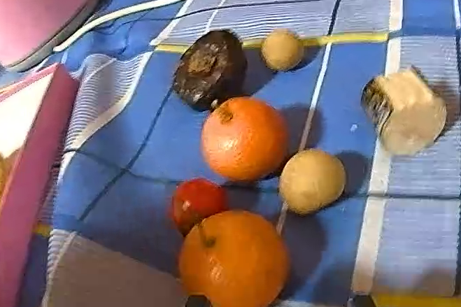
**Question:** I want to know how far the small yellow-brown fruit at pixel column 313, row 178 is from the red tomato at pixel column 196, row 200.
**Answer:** It's about 5.0 centimetres.

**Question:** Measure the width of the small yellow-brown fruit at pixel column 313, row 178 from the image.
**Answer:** About 2.7 centimetres.

